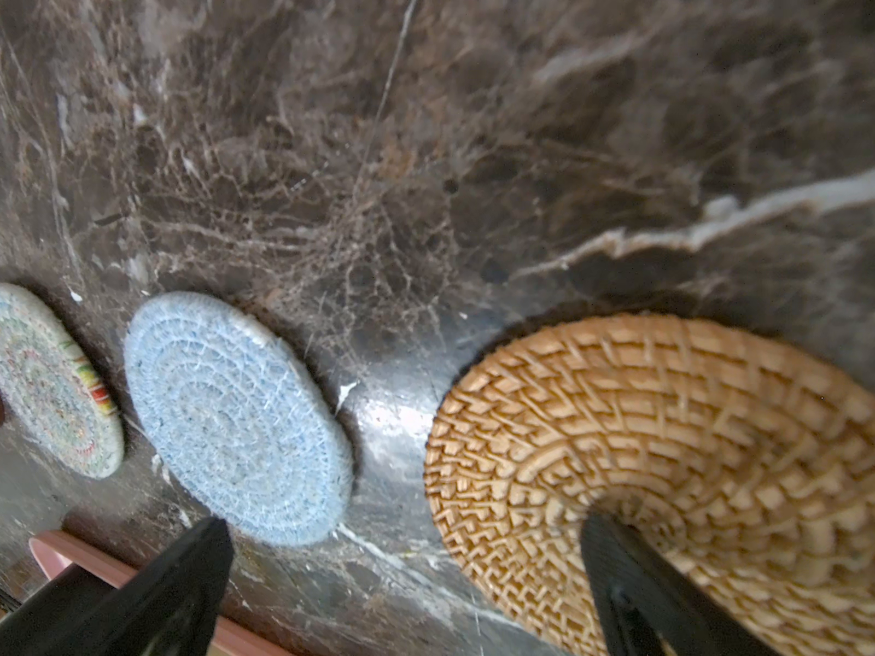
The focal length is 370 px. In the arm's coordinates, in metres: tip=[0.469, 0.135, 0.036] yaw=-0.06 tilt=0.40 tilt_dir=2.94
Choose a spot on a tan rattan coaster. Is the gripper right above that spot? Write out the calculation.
Tan rattan coaster: pixel (689, 425)
Spot straight below the gripper: (431, 483)
Error right in the image ≈ 0.055 m
Error up in the image ≈ 0.037 m
Image right, in the arm's axes = (cos(yaw), sin(yaw)) = (cos(-0.06), sin(-0.06)) = (0.998, -0.060)
Image up, in the arm's axes = (-sin(yaw), cos(yaw)) = (0.060, 0.998)
Move = error right * image right + error up * image up = 0.055 * (0.998, -0.060) + 0.037 * (0.060, 0.998) = (0.057, 0.034) m
Target = tip + move = (0.469, 0.135) + (0.057, 0.034) = (0.526, 0.169) m
Length of the move = sqrt(0.057^2 + 0.034^2) = 0.066 m
Lined up (within 0.02 m)? 0.066 >= 0.02, so no
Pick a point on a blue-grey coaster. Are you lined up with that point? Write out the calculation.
Blue-grey coaster: pixel (240, 427)
Spot straight below the gripper: (431, 483)
Error right in the image ≈ -0.075 m
Error up in the image ≈ -0.003 m
Image right, in the arm's axes = (cos(yaw), sin(yaw)) = (cos(-0.06), sin(-0.06)) = (0.998, -0.060)
Image up, in the arm's axes = (-sin(yaw), cos(yaw)) = (0.060, 0.998)
Move = error right * image right + error up * image up = -0.075 * (0.998, -0.060) + (-0.003) * (0.060, 0.998) = (-0.075, 0.002) m
Target = tip + move = (0.469, 0.135) + (-0.075, 0.002) = (0.394, 0.137) m
Length of the move = sqrt((-0.075)^2 + 0.002^2) = 0.075 m
Lined up (within 0.02 m)? 0.075 >= 0.02, so no
